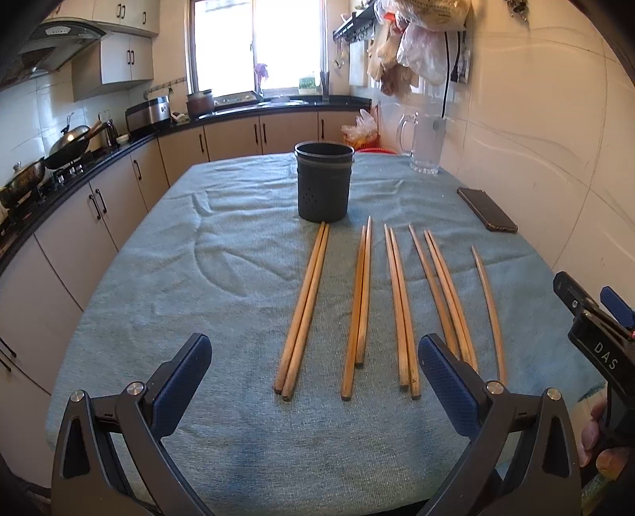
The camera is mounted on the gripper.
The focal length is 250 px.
Give your best guess for how wide the holder at <324, 181> is. [m]
0.073 metres

What distance is there between the holder at <324, 181> and the blue-green towel-like cloth at <158, 286>? [m]
0.246 metres

Range to the blue-green towel-like cloth at <158, 286>? [m]
0.247 metres

